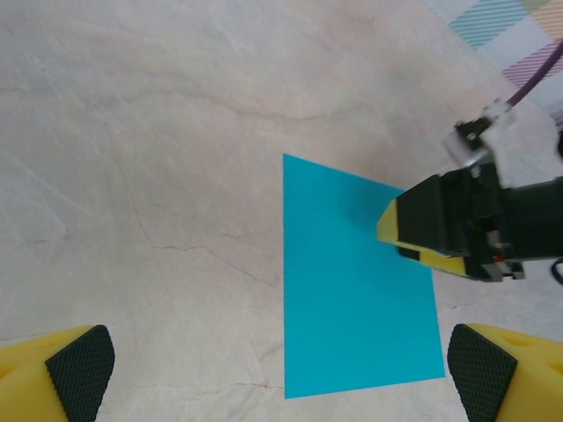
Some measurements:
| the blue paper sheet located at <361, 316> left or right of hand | Right |
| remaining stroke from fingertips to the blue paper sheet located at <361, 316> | 15.8 centimeters |
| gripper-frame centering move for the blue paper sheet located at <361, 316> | 7.2 centimeters right, 13.8 centimeters down |
